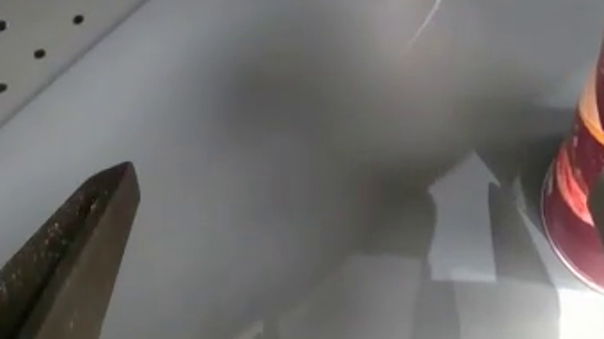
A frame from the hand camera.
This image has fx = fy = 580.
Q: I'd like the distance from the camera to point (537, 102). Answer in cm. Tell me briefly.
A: The distance between the lens and point (537, 102) is 21.7 centimeters.
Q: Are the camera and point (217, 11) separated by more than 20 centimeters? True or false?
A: True.
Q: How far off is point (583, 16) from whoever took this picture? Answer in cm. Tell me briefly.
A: Measured from the camera, point (583, 16) is 22.2 centimeters away.
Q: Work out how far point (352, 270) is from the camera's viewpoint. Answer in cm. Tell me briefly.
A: Relative to the camera, point (352, 270) sits at a depth of 21.6 centimeters.
